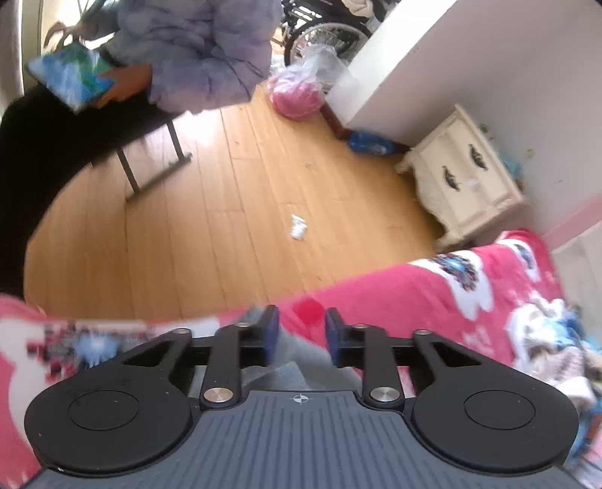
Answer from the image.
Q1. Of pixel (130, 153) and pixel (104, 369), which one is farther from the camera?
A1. pixel (130, 153)

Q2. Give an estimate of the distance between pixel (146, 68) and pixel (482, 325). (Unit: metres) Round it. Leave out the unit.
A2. 0.74

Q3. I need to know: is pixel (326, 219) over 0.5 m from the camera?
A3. Yep

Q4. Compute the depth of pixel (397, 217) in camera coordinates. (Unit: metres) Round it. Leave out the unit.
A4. 1.23

